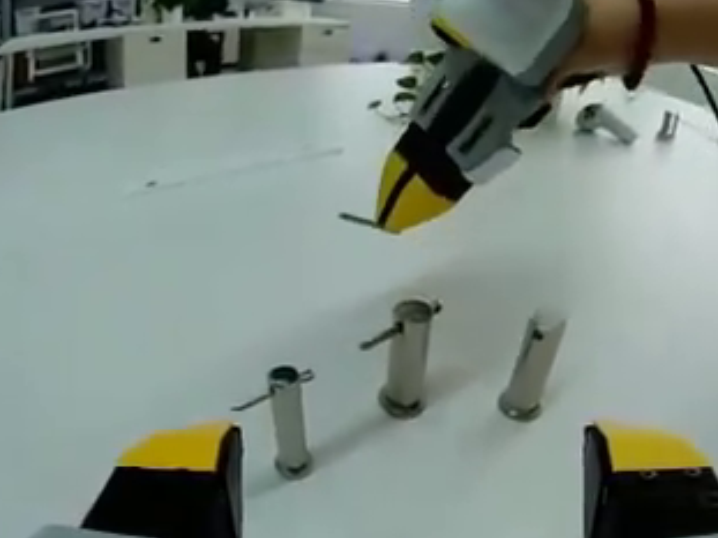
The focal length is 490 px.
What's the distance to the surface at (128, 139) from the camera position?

Roughly 25.0 inches

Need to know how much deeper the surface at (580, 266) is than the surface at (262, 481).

Roughly 7.3 inches

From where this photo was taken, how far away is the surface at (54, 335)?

Roughly 11.2 inches

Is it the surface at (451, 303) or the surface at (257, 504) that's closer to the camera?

The surface at (257, 504)

